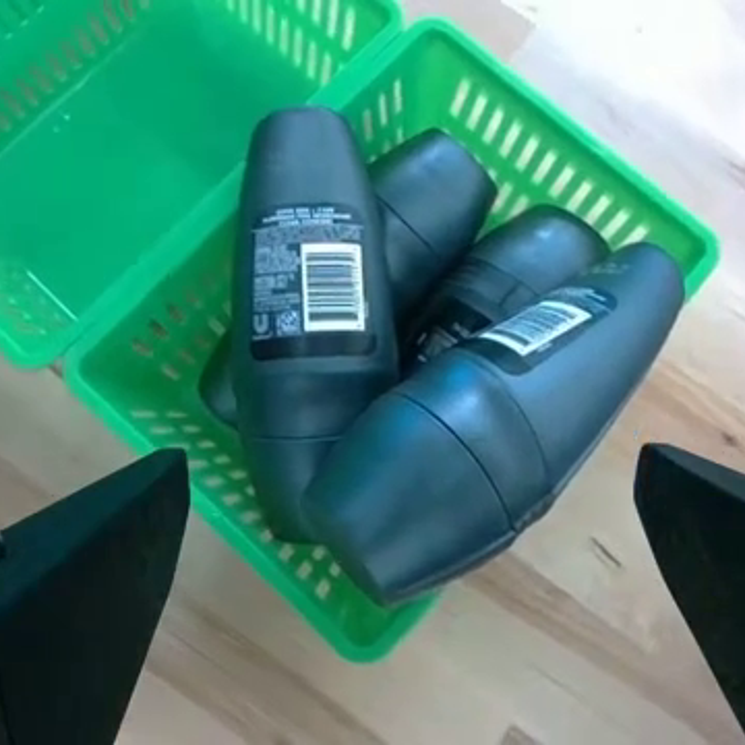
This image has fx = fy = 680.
**Question:** Euclidean distance, fingertips → the green basket at column 435, row 83? Round it.
**Answer:** ~6 inches

